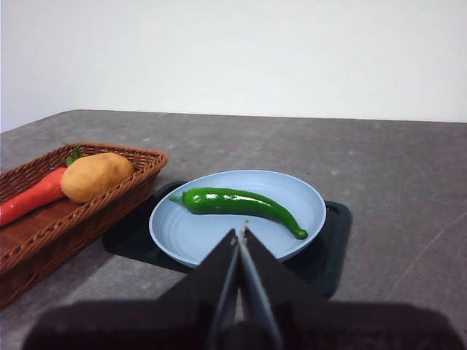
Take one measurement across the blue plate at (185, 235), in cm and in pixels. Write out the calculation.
True size ≈ 19.3 cm
Edges: (148, 223), (325, 210)
Size in the image = √((325 − 148)² + (223 − 210)²) = 177 px
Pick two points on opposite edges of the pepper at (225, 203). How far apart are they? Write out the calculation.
True size ≈ 14.0 cm
Edges: (183, 193), (294, 220)
Size in the image = √((294 − 183)² + (220 − 193)²) = 114 px
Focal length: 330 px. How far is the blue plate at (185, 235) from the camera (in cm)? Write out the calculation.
Depth = focal length × true size ÷ size in the image = 330 × 19.3 ÷ 177 = 36.0 cm
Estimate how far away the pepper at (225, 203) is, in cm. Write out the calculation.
Depth = focal length × true size ÷ size in the image = 330 × 14.0 ÷ 114 = 40.5 cm
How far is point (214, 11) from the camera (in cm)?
71.4
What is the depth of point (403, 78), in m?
0.649
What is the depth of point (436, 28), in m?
0.595
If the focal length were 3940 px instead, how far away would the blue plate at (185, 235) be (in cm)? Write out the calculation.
Depth = focal length × true size ÷ size in the image = 3940 × 19.3 ÷ 177 = 429.6 cm
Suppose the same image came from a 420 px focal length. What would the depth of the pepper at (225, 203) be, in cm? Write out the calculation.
Depth = focal length × true size ÷ size in the image = 420 × 14.0 ÷ 114 = 51.6 cm
